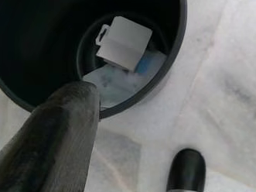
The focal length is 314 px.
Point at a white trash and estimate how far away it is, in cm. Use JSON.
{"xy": [122, 44], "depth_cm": 66.8}
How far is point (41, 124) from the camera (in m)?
0.067
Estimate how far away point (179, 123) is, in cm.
65.3
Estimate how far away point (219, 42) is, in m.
0.670
